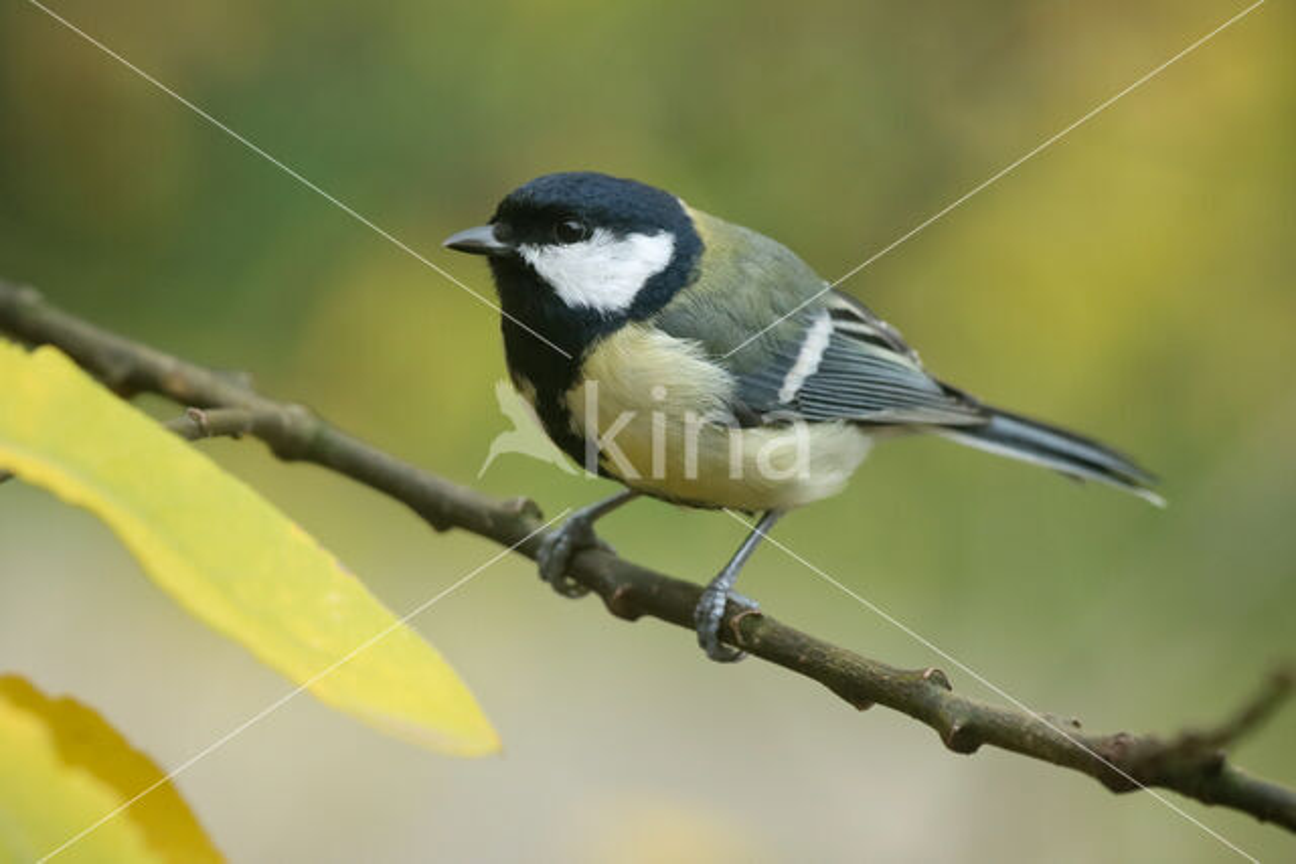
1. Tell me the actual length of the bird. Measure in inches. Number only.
5.1
